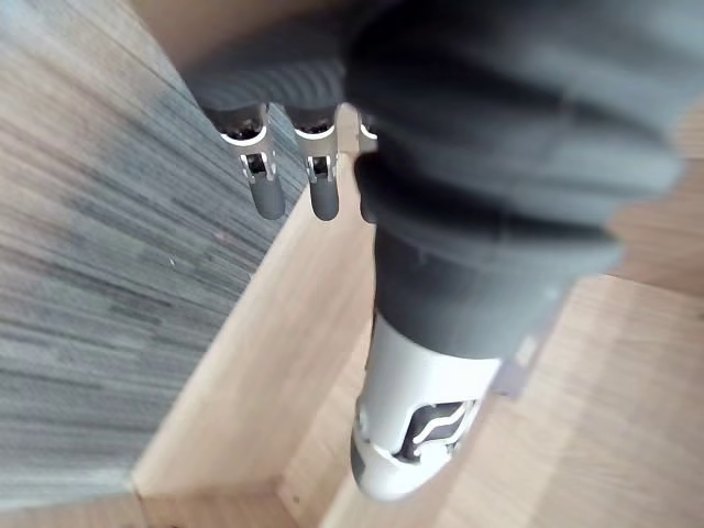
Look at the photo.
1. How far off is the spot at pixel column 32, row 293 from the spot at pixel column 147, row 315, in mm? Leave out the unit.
162
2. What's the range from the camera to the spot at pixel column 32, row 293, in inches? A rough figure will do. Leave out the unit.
20
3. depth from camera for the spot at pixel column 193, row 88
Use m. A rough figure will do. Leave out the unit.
0.06
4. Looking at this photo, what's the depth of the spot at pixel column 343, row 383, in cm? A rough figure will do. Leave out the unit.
89
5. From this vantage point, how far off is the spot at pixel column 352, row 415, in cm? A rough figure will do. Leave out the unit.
83
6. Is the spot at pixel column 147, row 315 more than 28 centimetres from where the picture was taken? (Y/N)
Y
